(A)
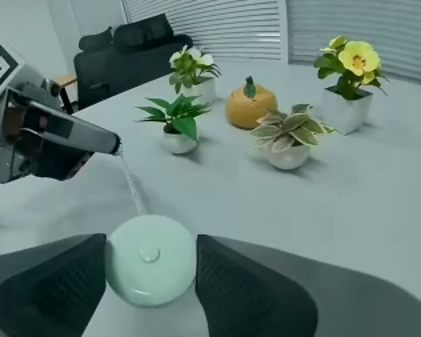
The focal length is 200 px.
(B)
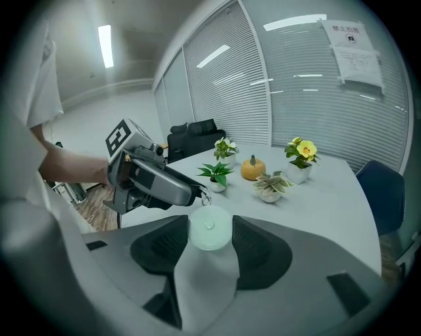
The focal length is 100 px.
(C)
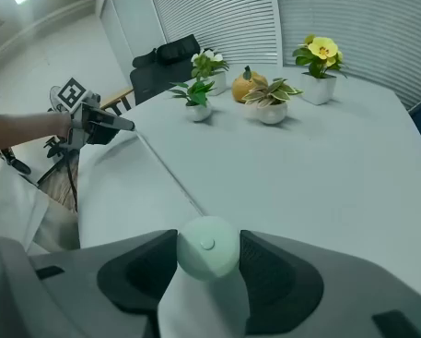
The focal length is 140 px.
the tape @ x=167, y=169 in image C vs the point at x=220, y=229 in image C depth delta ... 12 centimetres.
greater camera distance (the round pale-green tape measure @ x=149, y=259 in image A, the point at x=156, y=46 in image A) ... The point at x=156, y=46 in image A.
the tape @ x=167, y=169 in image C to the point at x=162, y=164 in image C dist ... 2 centimetres.
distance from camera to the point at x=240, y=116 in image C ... 30 centimetres.
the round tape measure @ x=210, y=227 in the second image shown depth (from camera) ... 9 centimetres.
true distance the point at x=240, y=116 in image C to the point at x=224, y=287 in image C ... 30 centimetres.
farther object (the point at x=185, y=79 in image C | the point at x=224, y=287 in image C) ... The point at x=185, y=79 in image C.
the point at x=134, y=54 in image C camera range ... 155 centimetres.
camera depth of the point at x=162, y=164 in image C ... 24 centimetres.
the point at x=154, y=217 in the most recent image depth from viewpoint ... 17 centimetres.
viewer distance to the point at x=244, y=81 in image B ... 68 centimetres.
